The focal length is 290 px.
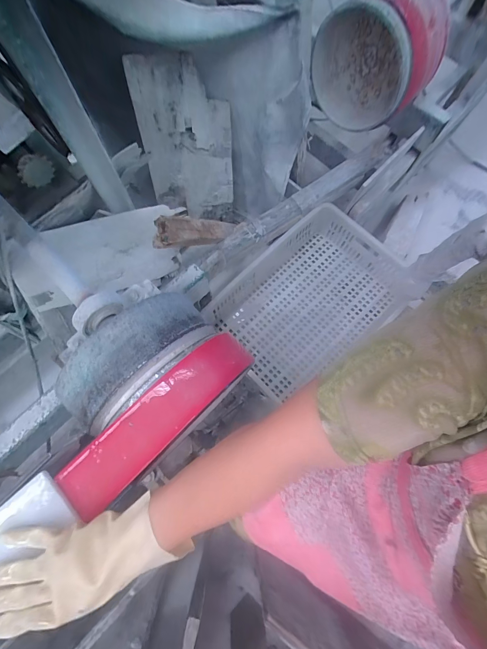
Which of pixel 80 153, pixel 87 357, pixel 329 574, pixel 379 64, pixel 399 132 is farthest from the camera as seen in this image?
pixel 399 132

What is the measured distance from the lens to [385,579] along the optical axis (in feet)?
1.318

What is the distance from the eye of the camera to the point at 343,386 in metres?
0.211

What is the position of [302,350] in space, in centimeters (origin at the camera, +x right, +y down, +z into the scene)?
(19.8, 8.6, 97.4)

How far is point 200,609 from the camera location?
96.6 centimetres

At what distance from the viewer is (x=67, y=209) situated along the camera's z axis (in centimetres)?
64.9

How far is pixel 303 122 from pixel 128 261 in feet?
2.167

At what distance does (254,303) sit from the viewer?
3.341ft

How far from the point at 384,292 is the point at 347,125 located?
0.537m

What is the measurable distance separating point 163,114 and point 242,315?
656 millimetres

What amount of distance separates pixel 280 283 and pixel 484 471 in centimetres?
88.8

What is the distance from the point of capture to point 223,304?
972mm

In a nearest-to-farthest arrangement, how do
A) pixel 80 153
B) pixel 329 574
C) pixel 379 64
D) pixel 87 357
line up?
pixel 87 357 → pixel 329 574 → pixel 80 153 → pixel 379 64

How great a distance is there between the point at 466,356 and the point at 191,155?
107.2 cm

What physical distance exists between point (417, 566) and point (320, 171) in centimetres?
147.8

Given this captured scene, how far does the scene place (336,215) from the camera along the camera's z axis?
39.03 inches

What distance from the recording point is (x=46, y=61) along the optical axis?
43.8cm

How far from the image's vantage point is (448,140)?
145.1 centimetres

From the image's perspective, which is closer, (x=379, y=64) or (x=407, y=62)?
(x=407, y=62)

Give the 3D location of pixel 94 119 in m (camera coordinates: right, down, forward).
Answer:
(-0.556, -0.763, 1.088)

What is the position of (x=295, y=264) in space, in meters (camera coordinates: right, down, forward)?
(0.192, -0.219, 1.069)

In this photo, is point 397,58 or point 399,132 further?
point 399,132
